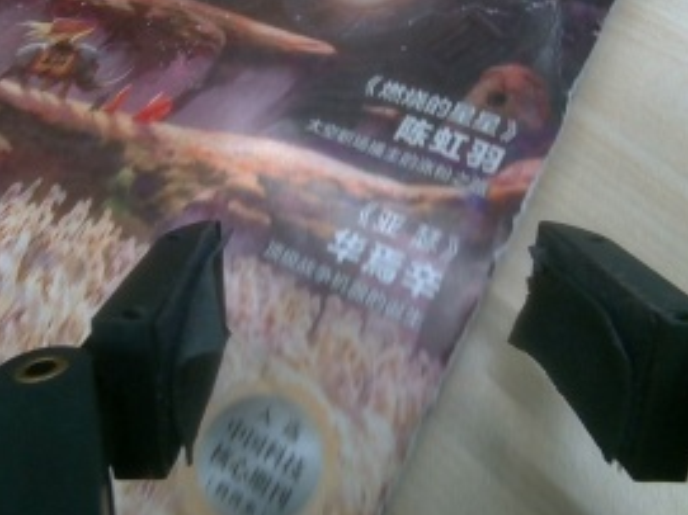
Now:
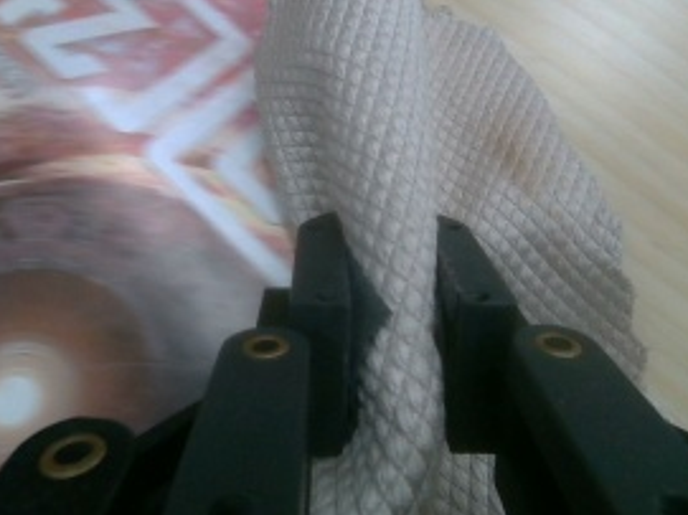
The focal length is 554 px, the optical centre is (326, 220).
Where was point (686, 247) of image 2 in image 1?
out of view
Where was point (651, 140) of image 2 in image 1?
out of view
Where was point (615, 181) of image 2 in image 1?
out of view
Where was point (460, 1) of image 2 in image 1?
out of view
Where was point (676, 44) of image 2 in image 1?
out of view
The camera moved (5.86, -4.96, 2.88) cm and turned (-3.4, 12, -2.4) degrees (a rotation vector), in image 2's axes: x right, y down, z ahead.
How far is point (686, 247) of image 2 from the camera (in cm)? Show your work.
In image 1: out of view, so can't triangulate
Estimated depth ≈ 13.6 cm
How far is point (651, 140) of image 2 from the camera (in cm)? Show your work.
In image 1: out of view, so can't triangulate
Estimated depth ≈ 14.8 cm
